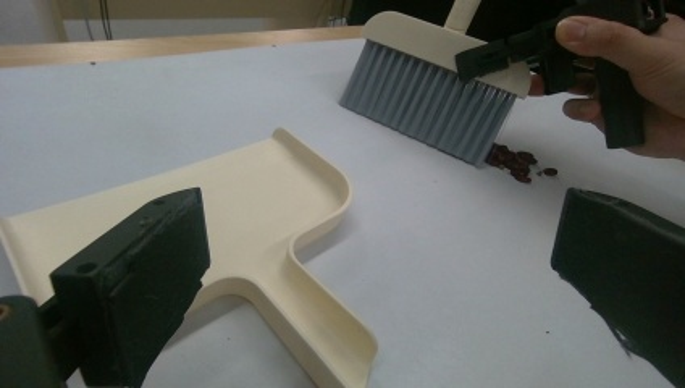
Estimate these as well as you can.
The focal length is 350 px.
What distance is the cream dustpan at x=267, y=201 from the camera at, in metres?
It's about 0.230 m away.
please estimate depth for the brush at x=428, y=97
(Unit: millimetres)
It's roughly 319 mm from the lens.
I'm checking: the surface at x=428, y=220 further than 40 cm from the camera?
no
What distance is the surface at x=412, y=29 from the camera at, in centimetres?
31.5 cm, roughly.
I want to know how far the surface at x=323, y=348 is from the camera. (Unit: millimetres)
Approximately 164 mm.
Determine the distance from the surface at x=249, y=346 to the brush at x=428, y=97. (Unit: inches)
The distance is about 10.0 in.
